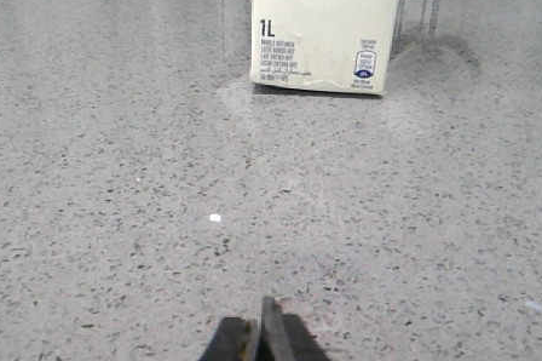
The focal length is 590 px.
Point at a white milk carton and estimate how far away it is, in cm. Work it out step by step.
Pixel: (323, 7)
Edge pixels: (251, 21), (393, 24)
Apparent size = sqrt((393 - 251)^2 + (24 - 21)^2) = 142 px
True size ≈ 7.1 cm
Depth = focal length * true size / apparent size = 590 * 7.1 / 142 = 29.5 cm
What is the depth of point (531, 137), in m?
0.28
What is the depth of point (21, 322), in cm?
18.2
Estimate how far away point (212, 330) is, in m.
0.18
